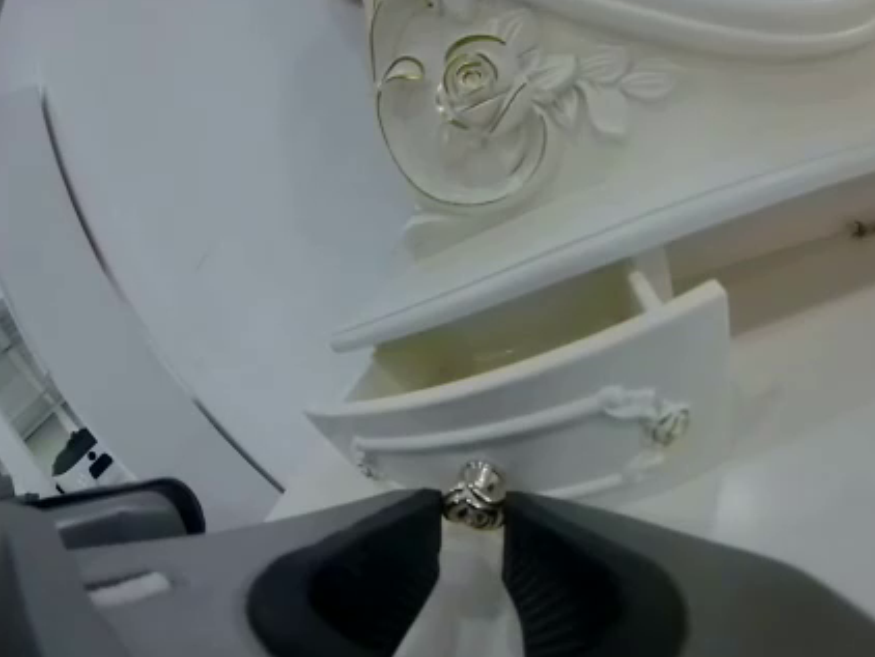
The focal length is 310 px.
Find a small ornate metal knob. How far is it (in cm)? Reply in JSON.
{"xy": [475, 500], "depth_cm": 8.7}
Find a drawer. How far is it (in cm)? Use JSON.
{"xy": [589, 390], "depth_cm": 7.5}
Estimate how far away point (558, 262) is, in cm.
10.8
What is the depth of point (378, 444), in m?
0.107
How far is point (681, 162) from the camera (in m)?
0.175
